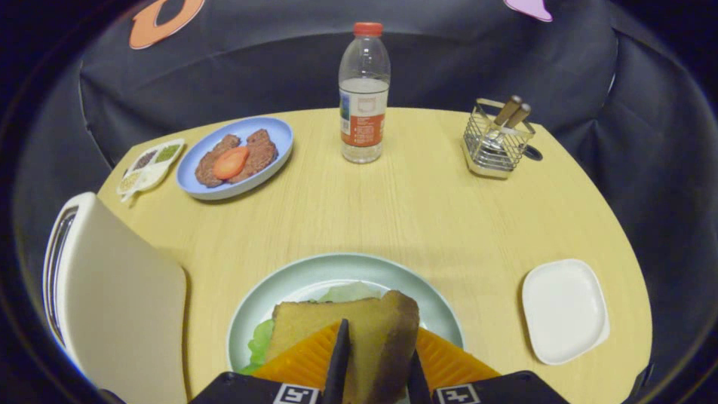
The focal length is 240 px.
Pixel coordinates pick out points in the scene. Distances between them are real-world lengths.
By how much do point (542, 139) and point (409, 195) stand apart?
44.0 cm

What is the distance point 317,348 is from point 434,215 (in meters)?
0.232

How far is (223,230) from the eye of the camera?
0.268 m

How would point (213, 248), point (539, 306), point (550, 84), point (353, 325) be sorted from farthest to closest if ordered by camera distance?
point (550, 84), point (213, 248), point (539, 306), point (353, 325)

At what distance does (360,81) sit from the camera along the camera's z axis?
9.91 inches

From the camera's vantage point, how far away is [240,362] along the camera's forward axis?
5.43 inches

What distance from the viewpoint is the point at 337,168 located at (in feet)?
1.166

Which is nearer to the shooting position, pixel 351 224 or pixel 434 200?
pixel 351 224

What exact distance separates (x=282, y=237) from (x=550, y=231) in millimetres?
362

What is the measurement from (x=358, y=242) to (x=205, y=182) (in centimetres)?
25.1

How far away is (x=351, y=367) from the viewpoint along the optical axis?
0.099 metres

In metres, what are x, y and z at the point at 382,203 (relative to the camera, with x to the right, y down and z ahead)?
(0.030, 0.001, 0.304)

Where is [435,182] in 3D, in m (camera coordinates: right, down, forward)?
(0.108, -0.033, 0.334)

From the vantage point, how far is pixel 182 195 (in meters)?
0.316

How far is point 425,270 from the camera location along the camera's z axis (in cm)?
23.2

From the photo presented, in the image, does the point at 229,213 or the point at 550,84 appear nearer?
the point at 229,213

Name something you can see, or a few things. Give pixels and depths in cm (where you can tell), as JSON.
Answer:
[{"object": "small white tray", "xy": [563, 309], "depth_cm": 17.4}, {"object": "wire cutlery holder", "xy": [495, 143]}, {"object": "water bottle", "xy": [363, 97]}, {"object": "pale green plate", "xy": [308, 267], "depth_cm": 21.0}, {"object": "small condiment dish", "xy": [149, 164]}, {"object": "blue plate", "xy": [235, 156], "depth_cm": 33.1}]

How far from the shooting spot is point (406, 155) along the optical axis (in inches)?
14.99
